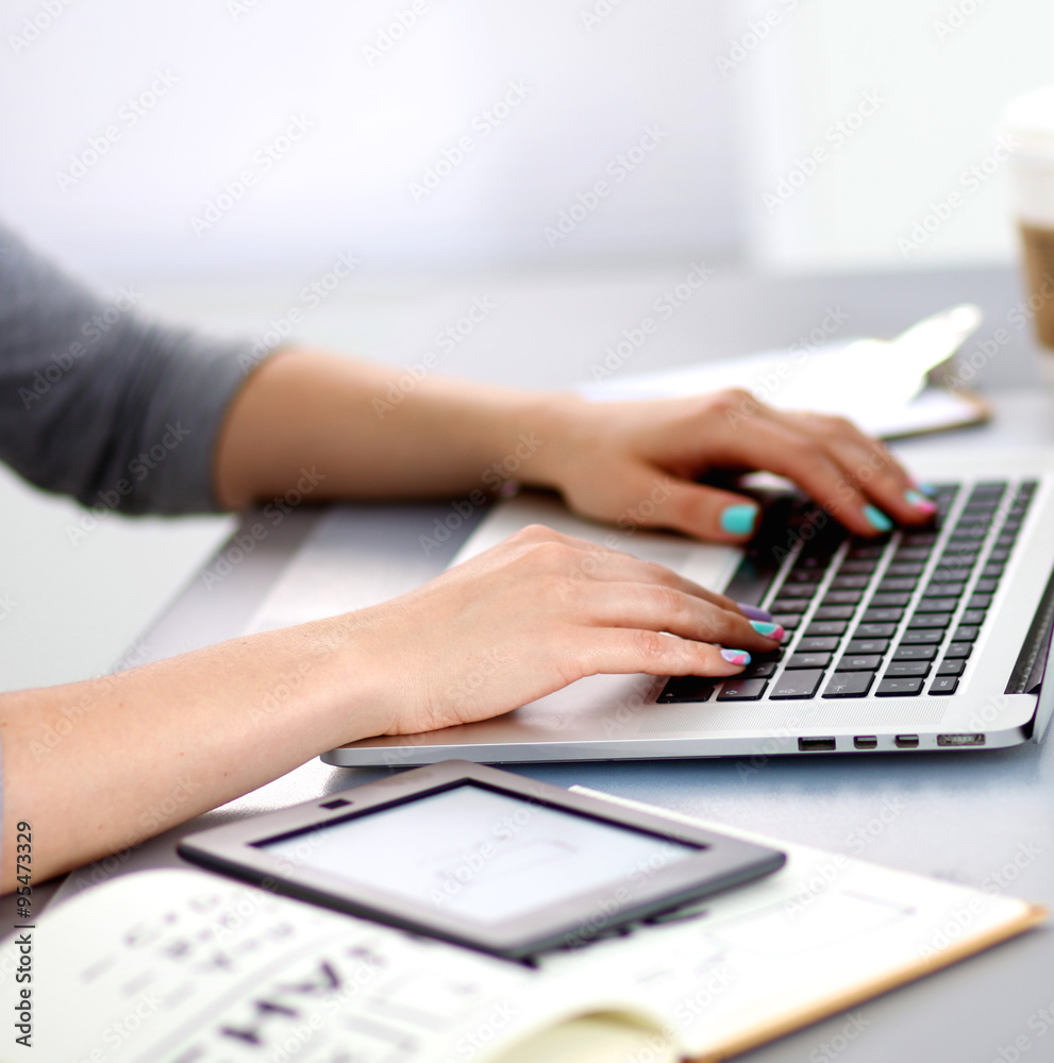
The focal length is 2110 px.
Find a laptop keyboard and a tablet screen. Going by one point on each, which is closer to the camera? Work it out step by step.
Laptop keyboard: at (869, 597), depth ≈ 86.2 cm
Tablet screen: at (482, 854), depth ≈ 66.4 cm
Comparison: 66.4 < 86.2
Closer: tablet screen
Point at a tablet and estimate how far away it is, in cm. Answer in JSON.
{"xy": [481, 859], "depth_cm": 66.0}
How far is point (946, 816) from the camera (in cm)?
70.0
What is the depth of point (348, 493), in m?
1.111
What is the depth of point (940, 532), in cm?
93.1
